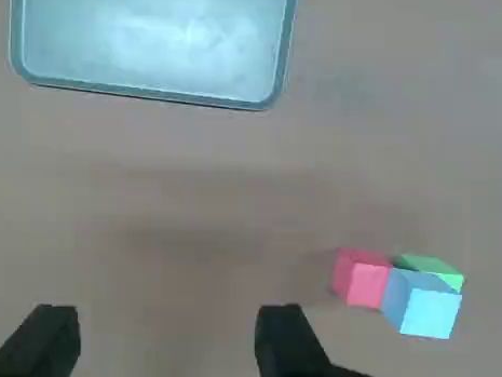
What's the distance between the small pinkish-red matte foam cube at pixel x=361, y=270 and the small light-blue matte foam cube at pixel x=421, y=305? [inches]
Just about 3.1 in.

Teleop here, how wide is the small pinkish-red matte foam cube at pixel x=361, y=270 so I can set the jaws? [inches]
Roughly 2.7 in.

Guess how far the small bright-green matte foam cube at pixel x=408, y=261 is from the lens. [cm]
About 58.0 cm.

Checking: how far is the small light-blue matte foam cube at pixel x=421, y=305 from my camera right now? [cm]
Somewhere near 49.0 cm.

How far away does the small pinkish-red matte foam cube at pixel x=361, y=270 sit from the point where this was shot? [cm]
Approximately 54.3 cm.

